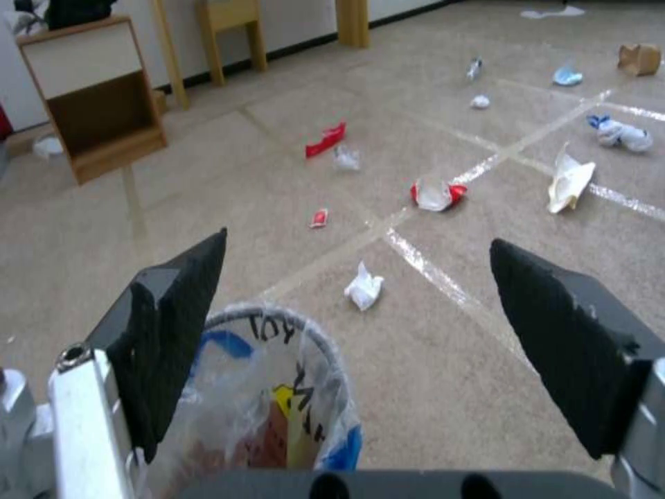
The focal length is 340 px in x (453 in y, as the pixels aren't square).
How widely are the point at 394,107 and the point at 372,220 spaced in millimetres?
775

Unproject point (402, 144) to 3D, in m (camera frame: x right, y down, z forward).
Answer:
(0.271, -0.309, 1.327)

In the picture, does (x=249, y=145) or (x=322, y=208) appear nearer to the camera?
(x=322, y=208)

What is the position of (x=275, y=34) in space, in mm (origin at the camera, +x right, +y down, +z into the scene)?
(-446, -1257, 2632)

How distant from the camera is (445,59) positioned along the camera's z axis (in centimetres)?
208.4

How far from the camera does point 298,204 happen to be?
1.120 meters

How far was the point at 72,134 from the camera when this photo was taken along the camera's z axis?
61.08 inches

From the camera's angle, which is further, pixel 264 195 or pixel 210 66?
pixel 210 66

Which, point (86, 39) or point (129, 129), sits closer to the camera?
point (86, 39)

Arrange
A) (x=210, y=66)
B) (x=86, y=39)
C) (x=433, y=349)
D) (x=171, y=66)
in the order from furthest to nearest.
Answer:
1. (x=210, y=66)
2. (x=171, y=66)
3. (x=86, y=39)
4. (x=433, y=349)

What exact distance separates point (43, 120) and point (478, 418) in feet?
8.457

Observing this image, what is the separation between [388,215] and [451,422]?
531 millimetres

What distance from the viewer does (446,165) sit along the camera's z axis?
1169 mm

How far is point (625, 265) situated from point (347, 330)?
63.2 centimetres

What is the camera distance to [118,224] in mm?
1192

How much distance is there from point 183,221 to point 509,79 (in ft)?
5.194

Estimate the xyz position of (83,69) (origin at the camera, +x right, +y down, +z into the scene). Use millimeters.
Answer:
(-1019, -553, 1376)

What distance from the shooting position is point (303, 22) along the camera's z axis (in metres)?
2.707

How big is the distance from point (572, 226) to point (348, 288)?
0.594m

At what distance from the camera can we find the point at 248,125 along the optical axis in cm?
171.0

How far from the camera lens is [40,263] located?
1079 mm

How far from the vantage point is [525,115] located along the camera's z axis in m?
1.372

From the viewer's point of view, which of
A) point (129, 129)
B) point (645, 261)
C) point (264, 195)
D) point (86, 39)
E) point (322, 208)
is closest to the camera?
point (645, 261)
